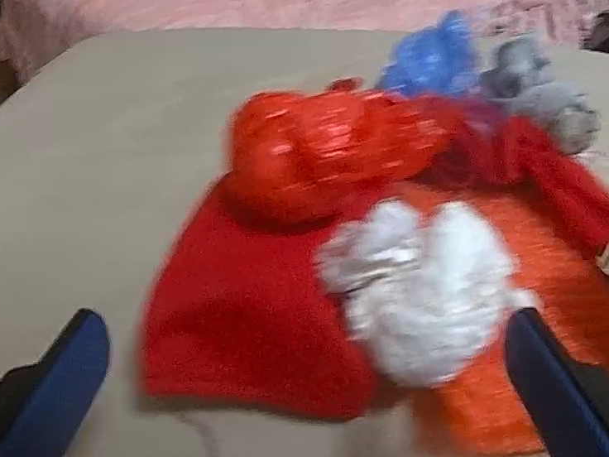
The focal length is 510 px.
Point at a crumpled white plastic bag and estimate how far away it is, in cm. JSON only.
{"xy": [420, 290], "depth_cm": 14.8}
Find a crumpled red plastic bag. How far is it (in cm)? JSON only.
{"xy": [313, 148], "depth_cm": 15.3}
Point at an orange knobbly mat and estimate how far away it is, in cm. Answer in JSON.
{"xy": [596, 326], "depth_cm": 17.4}
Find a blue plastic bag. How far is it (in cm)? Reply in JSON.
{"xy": [429, 57], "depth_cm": 22.9}
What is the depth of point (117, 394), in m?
0.176
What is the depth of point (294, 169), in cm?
15.6
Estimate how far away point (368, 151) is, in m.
0.161
